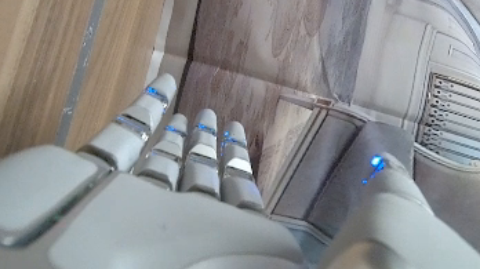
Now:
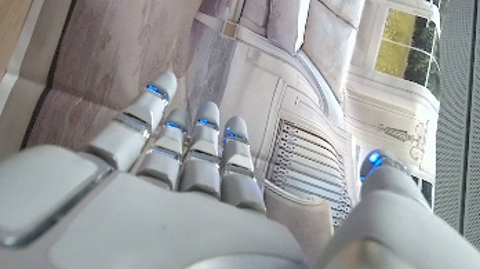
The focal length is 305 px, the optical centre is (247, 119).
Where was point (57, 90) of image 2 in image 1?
[197, 61]
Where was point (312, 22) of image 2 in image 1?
out of view
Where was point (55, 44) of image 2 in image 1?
[192, 17]
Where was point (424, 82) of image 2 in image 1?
out of view
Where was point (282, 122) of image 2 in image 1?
[432, 75]
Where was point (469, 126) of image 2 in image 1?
out of view
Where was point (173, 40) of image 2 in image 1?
out of view
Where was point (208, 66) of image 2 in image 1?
[343, 20]
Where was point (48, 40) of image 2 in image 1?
[186, 14]
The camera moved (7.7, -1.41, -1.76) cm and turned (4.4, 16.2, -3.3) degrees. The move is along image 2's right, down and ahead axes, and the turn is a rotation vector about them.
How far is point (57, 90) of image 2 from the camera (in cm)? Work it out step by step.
In image 1: (197, 61)
Lens distortion: small
With the camera's turn undone = (197, 61) rotated by (-4.4, -16.2, 3.3) degrees = (106, 75)
Shift in x = 106 - 57 = 49 px
Pixels from centre = 106 - 247 = -141 px
Depth = (focal length · move right - pixels from centre · move ahead) / shift = (305 · 7.7 - (-141) · (-1.76)) / 49 = (2348.5 - 248.16) / 49 = 2100.34 / 49 = 42.9 cm
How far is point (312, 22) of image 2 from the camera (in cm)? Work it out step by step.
In image 1: out of view, so can't triangulate
Depth by eye ≈ 65.6 cm
